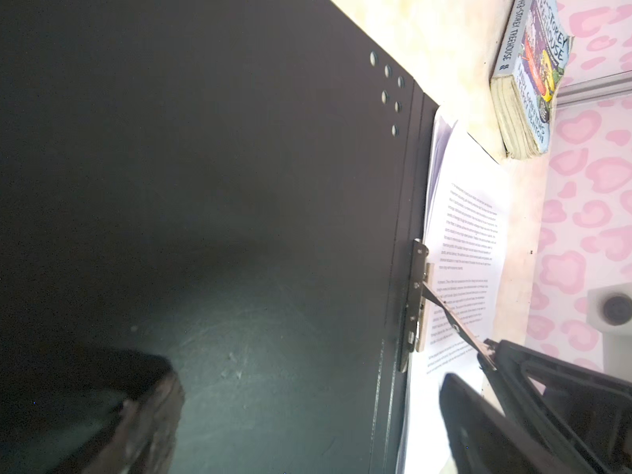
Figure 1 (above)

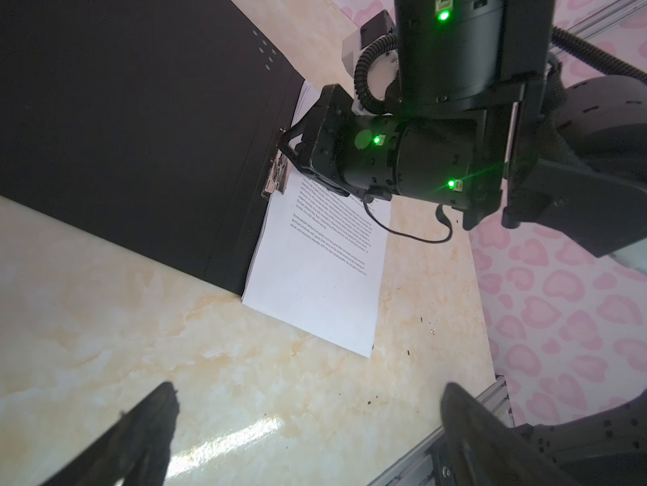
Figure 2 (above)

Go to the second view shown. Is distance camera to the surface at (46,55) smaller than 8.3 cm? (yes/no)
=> no
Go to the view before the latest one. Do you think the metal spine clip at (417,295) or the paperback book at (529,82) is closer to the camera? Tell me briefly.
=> Looks like the metal spine clip.
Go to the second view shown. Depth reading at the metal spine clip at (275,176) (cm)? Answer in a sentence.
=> I'd say 31.4 cm.
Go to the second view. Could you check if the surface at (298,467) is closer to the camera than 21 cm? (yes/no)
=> no
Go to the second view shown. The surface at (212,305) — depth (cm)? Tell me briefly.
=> About 23.8 cm from the camera.
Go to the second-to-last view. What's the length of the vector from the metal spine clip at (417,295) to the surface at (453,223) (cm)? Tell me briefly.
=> Estimated: 8.5 cm.
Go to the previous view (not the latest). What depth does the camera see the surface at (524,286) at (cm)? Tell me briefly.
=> Approximately 54.6 cm.
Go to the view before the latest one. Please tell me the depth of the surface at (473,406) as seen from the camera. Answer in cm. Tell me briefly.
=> About 7.7 cm.
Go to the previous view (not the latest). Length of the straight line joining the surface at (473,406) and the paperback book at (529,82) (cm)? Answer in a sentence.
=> My estimate is 39.4 cm.
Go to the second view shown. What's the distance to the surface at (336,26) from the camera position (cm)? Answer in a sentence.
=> I'd estimate 49.0 cm.
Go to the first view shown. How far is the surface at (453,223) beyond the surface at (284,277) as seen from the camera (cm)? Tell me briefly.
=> About 12.5 cm.
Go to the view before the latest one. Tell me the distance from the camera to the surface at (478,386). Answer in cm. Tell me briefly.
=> Looks like 36.7 cm.
